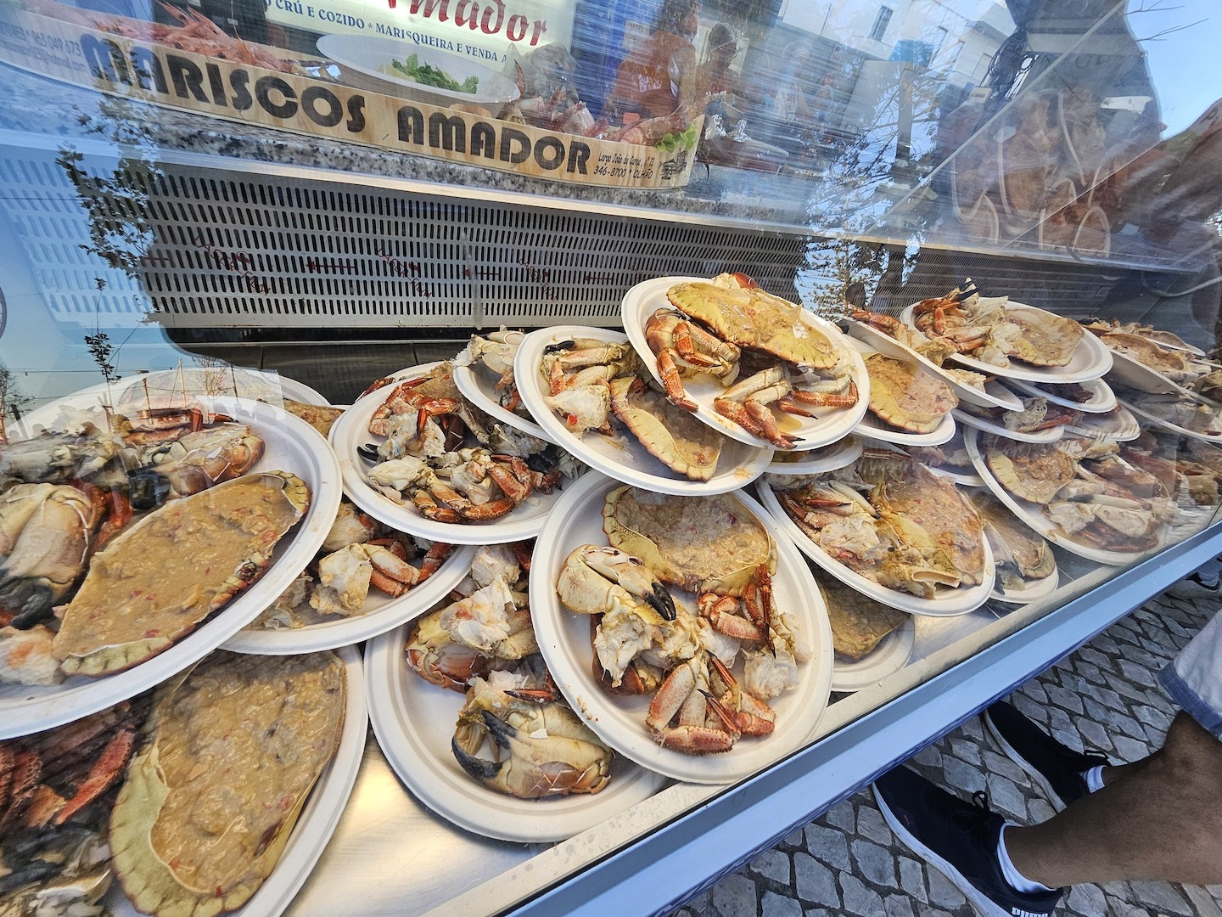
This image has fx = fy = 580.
(1) How far is the white oval plate at pixel (633, 709) from where the picture was taken (m)? Digits only.
Solution: 0.415
(2) I'd like the distance from the camera to the black sneaker at pixel (1041, 755). I need it in m. Digits only.
Solution: 0.761
(3) I'm about to grab the seafood platter at pixel (661, 632). How wide is it (m)? Digits only.
Solution: 0.205
(4) Does the white oval plate at pixel (633, 709) surpass 0.4 metres in width?
Solution: Nope.
(5) What's the depth to the crab shell at pixel (182, 603) (m)? Digits only.
Solution: 0.345
